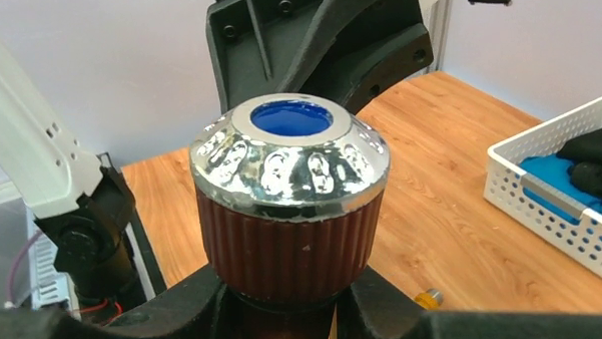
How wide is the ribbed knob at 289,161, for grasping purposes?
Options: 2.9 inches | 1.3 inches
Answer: 1.3 inches
